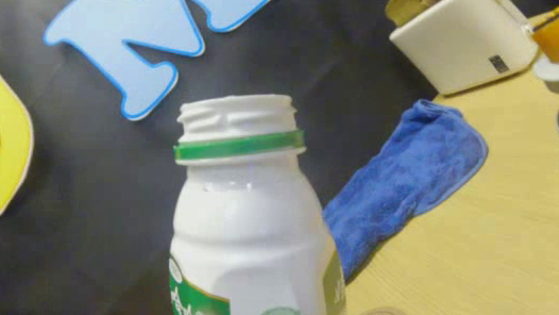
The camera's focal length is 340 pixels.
the blue cloth depth - 0.412 m.
physical length of the lid at (236, 125) - 0.031 m.
the bottle at (254, 266) to the lid at (236, 125) dist - 0.042 m.
